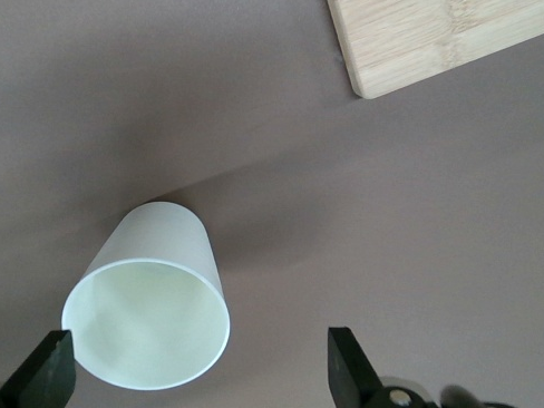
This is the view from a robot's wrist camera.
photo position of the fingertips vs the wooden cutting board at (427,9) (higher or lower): lower
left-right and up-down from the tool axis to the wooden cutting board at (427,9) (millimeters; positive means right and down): [+111, -137]
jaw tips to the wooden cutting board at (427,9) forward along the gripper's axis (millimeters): 65
